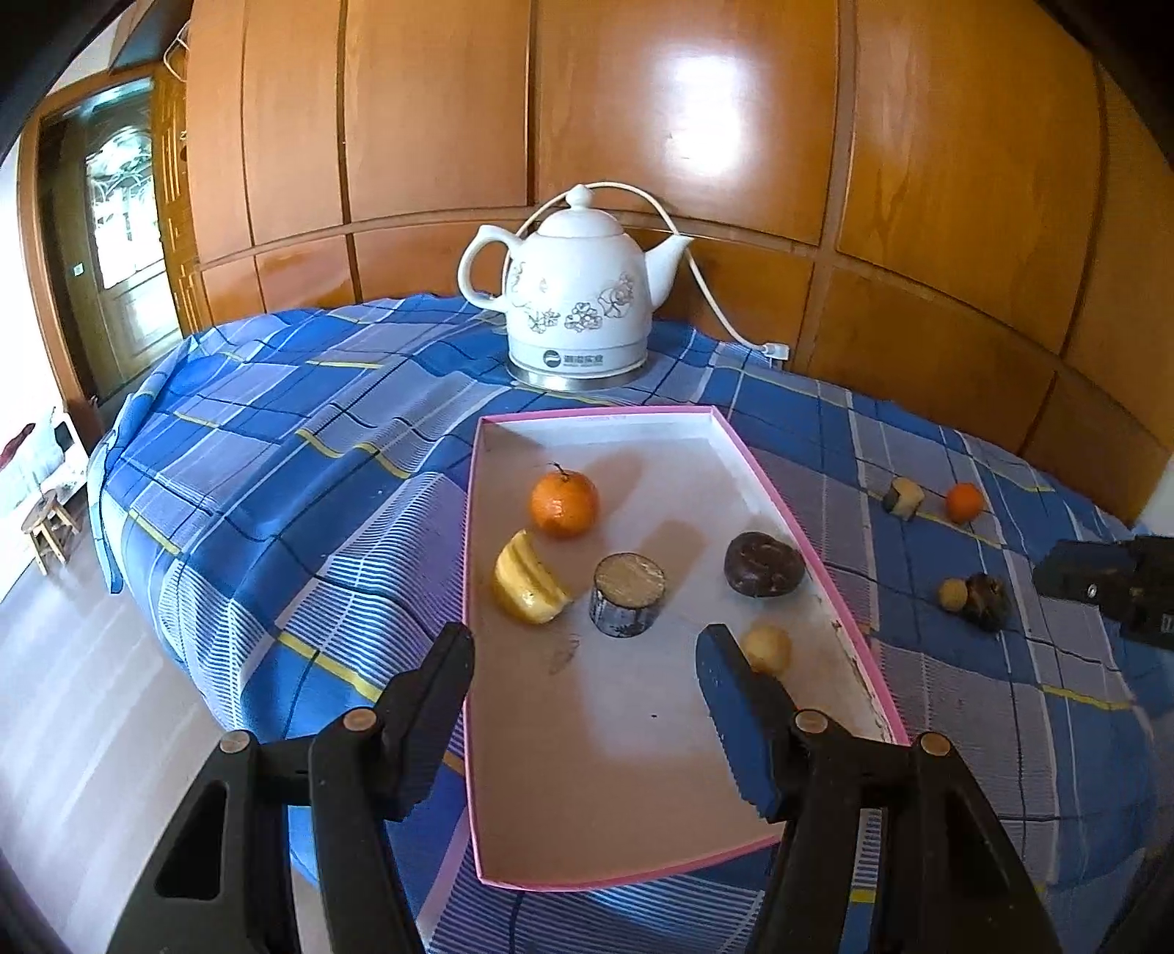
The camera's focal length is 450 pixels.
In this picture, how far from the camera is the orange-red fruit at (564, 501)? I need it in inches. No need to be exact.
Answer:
About 10 in.
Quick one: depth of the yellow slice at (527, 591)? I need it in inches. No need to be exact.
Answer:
8 in.
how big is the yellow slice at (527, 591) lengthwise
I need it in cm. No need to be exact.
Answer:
Probably 4 cm.
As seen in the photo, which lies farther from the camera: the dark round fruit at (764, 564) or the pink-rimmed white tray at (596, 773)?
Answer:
That's the dark round fruit.
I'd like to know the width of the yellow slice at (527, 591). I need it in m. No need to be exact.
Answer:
Around 0.03 m across.
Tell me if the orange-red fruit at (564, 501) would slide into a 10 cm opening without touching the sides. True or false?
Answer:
True
